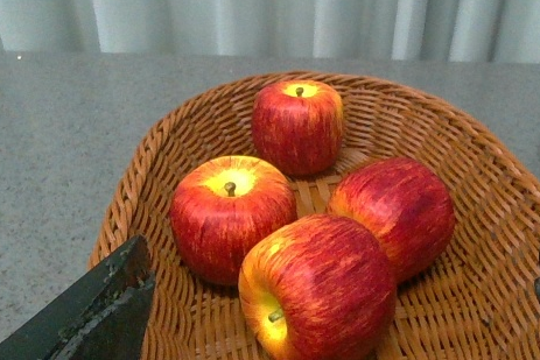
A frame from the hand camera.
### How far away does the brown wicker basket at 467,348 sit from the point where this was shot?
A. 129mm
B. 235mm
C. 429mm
B. 235mm

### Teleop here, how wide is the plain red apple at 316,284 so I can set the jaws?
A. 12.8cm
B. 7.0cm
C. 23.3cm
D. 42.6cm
B. 7.0cm

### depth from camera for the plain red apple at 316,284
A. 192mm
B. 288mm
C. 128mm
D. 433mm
A. 192mm

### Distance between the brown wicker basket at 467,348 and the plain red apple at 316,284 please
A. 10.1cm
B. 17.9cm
A. 10.1cm

